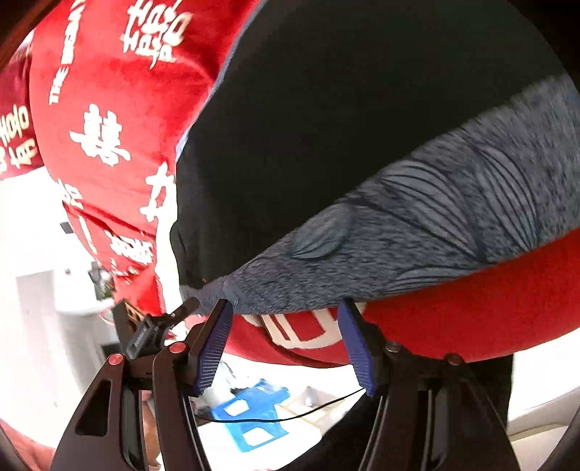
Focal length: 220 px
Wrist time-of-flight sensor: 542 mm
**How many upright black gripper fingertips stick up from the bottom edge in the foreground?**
Two

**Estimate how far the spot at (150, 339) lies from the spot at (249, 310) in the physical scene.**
approximately 14.9 centimeters

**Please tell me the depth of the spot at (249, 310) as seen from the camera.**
approximately 20.9 centimeters

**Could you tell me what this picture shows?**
A black gripper is near a black cloth with a patterned grey band, lying against red fabric with pale markings, with a blue item and a dark cable on a white surface below.

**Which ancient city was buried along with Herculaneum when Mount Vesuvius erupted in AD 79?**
Pompeii

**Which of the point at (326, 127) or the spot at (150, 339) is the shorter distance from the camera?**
the point at (326, 127)

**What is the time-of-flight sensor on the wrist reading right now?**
542 mm

